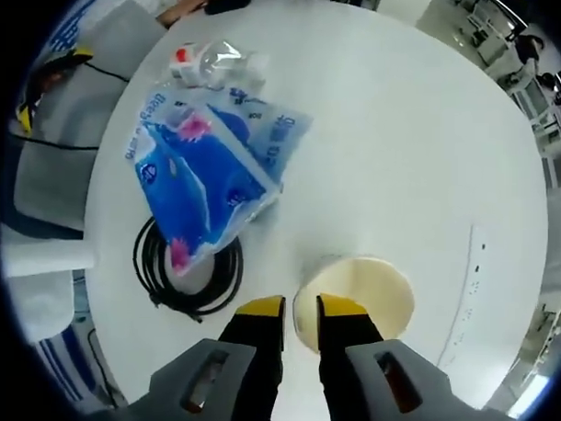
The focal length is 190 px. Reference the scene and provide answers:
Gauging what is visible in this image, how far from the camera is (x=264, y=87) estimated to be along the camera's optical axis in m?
0.19

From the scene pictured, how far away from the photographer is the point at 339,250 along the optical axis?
0.17 meters

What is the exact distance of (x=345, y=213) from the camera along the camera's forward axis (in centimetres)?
17.5

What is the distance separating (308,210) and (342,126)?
9.8 cm

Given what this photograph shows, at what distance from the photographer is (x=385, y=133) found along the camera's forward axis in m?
0.18

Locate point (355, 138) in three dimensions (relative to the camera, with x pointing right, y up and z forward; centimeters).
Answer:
(7.7, 7.6, 18.3)

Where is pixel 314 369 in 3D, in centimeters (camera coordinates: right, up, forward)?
(3.2, -17.5, 15.7)

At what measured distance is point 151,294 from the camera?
0.16 meters

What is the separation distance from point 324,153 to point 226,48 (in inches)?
6.54

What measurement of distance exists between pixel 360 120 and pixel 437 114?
0.456 feet

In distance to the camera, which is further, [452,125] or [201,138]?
[452,125]

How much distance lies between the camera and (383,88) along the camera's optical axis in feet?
0.62

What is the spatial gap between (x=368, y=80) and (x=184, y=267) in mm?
286

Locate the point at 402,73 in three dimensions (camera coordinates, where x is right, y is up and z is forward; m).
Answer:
(0.176, 0.207, 0.192)

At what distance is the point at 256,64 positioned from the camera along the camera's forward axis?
0.20m

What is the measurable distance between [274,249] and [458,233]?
22.5cm

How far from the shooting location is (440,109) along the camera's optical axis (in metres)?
0.18

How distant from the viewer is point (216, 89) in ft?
0.60

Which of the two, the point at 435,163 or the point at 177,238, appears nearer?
the point at 177,238

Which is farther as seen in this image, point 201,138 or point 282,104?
point 282,104

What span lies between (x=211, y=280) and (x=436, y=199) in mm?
255
